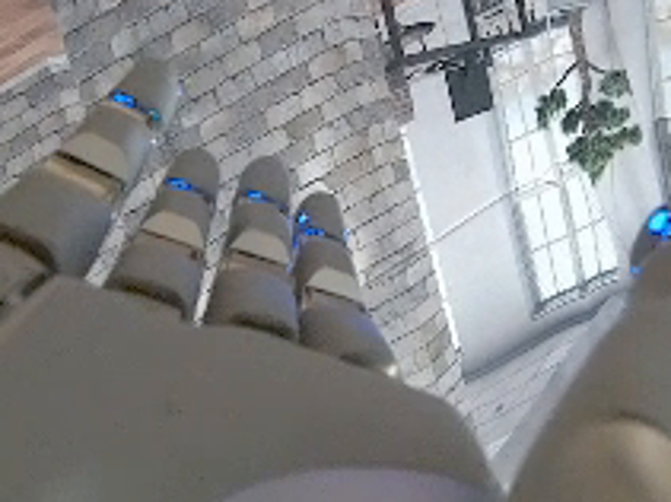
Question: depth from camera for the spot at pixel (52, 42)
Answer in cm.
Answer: 48.7 centimetres

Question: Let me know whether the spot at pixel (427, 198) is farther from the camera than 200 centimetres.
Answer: No

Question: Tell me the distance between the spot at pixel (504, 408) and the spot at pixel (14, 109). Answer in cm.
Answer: 57.3 centimetres

